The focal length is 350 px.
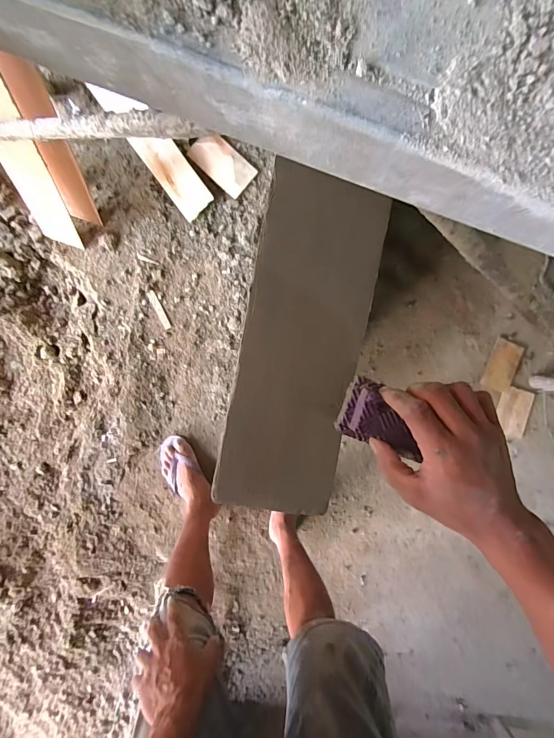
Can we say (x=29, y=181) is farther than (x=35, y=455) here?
No

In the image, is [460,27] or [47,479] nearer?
[460,27]

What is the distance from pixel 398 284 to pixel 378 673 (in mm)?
946

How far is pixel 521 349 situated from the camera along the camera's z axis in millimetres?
1138

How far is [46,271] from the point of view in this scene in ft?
3.47

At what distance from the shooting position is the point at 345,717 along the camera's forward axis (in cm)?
51.3

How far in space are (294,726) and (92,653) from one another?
0.90m

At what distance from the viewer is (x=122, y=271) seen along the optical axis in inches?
40.22

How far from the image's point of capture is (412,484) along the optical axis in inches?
12.01

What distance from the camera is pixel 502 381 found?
44.39 inches

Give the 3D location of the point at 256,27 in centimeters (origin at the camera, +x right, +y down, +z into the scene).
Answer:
(-0.6, -10.4, 10.7)

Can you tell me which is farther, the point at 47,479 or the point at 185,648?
the point at 47,479

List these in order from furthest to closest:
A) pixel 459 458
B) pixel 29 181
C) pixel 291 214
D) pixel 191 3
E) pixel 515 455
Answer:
1. pixel 515 455
2. pixel 29 181
3. pixel 291 214
4. pixel 459 458
5. pixel 191 3

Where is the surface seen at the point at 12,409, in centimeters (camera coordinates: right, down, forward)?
(-82.6, 12.6, 109.9)

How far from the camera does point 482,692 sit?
1187mm

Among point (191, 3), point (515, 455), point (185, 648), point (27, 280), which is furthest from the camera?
point (515, 455)

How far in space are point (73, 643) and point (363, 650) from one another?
97.0cm

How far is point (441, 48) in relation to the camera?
0.374ft

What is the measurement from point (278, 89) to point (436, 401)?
0.26 m

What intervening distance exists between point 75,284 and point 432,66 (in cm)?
115.7

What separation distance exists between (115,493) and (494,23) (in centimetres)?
119.0

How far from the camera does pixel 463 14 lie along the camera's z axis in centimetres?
11.4

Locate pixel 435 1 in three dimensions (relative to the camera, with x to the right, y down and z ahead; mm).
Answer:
(51, -118, 112)
